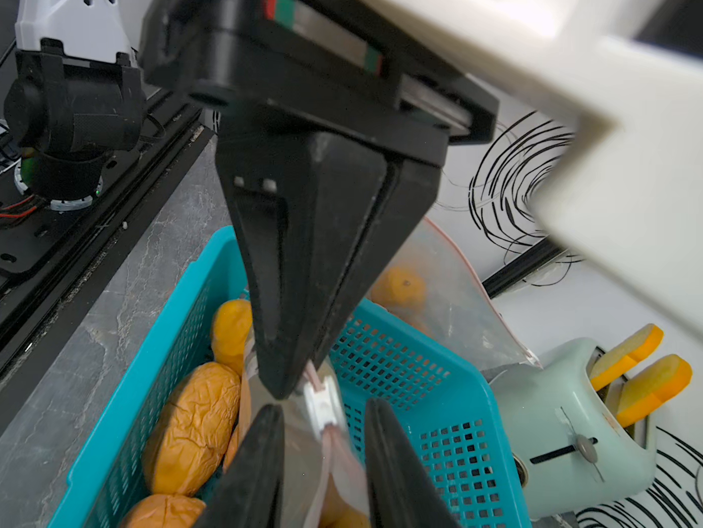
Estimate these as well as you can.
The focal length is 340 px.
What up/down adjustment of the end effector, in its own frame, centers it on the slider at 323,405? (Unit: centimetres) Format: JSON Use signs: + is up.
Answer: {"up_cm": 0.8}
